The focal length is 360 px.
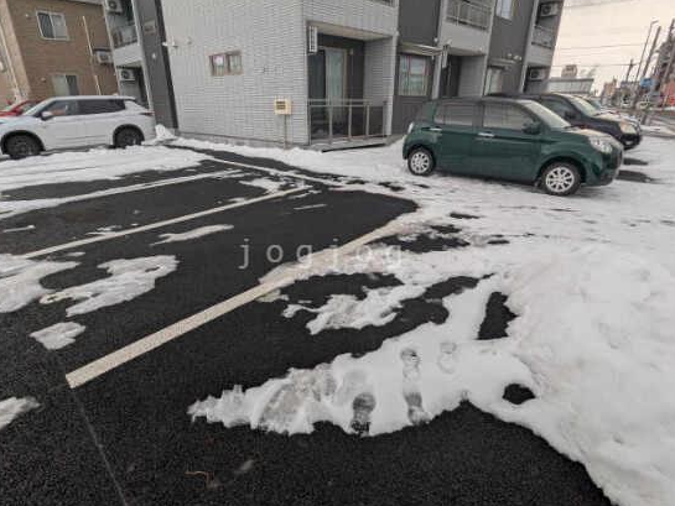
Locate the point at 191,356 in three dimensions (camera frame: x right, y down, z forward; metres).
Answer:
(-0.99, 0.70, 2.38)

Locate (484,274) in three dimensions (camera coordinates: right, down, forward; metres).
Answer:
(1.46, 0.21, 3.66)

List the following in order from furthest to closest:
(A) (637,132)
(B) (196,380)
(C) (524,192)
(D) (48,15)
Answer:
1. (D) (48,15)
2. (A) (637,132)
3. (C) (524,192)
4. (B) (196,380)

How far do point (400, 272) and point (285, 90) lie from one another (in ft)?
28.6

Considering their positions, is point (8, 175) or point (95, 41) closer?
point (8, 175)

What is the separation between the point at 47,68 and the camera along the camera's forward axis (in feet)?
63.4

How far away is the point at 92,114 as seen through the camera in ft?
33.8

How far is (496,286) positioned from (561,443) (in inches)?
68.5

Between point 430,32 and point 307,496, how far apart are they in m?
15.4

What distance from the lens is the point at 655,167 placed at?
388 inches

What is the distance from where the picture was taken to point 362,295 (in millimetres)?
3229

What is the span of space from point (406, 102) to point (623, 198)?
870 cm

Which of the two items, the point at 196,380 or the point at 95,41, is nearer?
the point at 196,380

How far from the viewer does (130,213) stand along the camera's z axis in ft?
17.7

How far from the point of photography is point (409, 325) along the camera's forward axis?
2775 mm

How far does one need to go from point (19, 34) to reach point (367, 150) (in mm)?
20356

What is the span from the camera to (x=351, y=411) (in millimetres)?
2009

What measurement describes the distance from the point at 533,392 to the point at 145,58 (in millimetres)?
18666

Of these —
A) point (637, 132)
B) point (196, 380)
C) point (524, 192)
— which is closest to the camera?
point (196, 380)

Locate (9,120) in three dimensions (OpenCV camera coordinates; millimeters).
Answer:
(-8685, -3496, 9177)

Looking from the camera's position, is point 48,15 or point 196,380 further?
point 48,15

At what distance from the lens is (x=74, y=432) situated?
1.80m

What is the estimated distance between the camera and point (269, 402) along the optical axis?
6.69 ft
